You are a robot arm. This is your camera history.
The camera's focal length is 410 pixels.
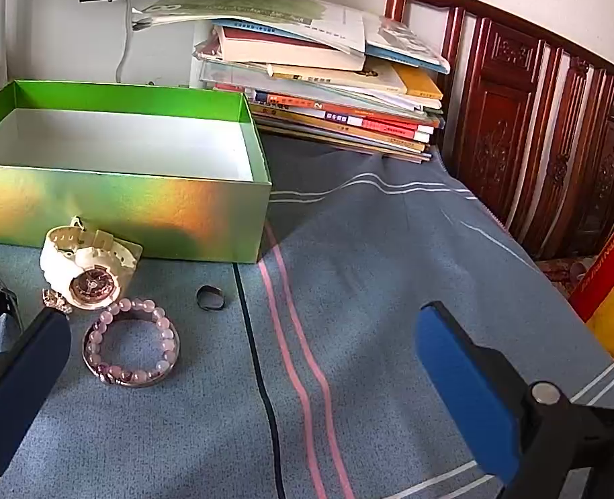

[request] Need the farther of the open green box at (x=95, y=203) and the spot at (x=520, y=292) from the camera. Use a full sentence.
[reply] In this photo, of the open green box at (x=95, y=203) and the spot at (x=520, y=292), the more distant one is the spot at (x=520, y=292).
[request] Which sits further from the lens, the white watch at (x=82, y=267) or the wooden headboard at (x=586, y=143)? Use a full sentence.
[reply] Ranking the wooden headboard at (x=586, y=143) and the white watch at (x=82, y=267) by depth, the farther comes out as the wooden headboard.
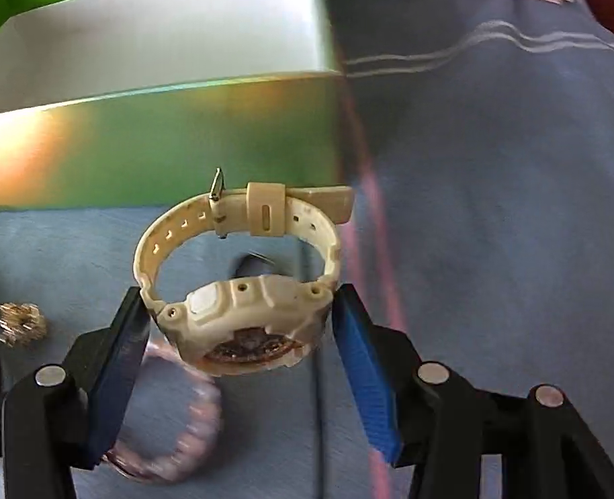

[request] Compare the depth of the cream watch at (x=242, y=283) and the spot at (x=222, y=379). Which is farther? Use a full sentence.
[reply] In this photo, of the cream watch at (x=242, y=283) and the spot at (x=222, y=379), the more distant one is the spot at (x=222, y=379).
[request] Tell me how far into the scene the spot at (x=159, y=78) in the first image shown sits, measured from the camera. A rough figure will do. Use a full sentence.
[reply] As far as I can tell, the spot at (x=159, y=78) in the first image shown is 0.63 meters from the camera.
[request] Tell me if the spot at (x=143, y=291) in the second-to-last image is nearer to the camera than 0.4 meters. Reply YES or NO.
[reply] YES.
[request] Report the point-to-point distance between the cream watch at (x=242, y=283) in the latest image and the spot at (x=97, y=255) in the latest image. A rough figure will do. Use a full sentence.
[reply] As the crow flies, the cream watch at (x=242, y=283) in the latest image to the spot at (x=97, y=255) in the latest image is 0.11 meters.
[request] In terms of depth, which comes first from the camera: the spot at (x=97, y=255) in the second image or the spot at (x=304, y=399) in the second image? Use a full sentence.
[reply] The spot at (x=97, y=255) in the second image and the spot at (x=304, y=399) in the second image differ in depth, and the closer of them is the spot at (x=304, y=399) in the second image.
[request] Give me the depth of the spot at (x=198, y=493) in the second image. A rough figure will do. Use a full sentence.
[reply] The distance from the camera to the spot at (x=198, y=493) in the second image is 0.13 meters.
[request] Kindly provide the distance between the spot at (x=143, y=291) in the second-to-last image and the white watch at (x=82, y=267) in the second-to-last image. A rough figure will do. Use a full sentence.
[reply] The 3D distance between the spot at (x=143, y=291) in the second-to-last image and the white watch at (x=82, y=267) in the second-to-last image comes to 0.06 meters.
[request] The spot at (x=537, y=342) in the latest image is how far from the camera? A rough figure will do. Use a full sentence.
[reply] The camera sees the spot at (x=537, y=342) in the latest image at a depth of 0.15 meters.
